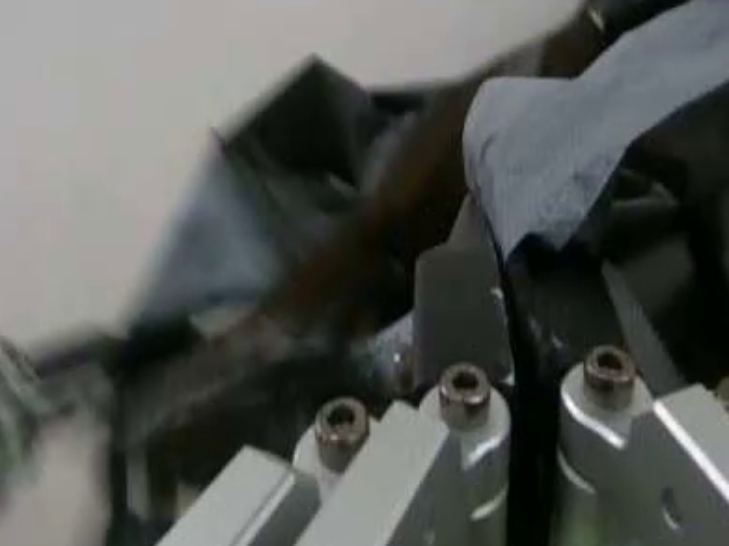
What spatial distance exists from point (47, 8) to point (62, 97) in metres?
0.058

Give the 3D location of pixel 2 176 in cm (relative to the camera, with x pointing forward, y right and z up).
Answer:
(59.0, -33.1, 6.8)

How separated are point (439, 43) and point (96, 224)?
1.087 feet

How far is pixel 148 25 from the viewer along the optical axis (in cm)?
47.9

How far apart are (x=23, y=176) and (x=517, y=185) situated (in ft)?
1.891

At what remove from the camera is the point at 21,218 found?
585mm

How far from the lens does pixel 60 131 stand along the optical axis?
54.4 cm

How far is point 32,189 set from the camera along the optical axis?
57.2cm

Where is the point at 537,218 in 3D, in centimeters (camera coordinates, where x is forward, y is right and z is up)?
(10.5, 3.1, 0.7)

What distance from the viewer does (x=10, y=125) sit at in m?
0.576

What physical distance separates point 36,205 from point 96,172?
0.082m

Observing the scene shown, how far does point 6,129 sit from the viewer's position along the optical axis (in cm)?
57.8

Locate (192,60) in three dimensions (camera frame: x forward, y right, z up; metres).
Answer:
(0.463, -0.127, 0.120)

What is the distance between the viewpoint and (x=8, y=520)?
663mm

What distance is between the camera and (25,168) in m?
0.574

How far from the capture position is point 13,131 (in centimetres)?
57.4
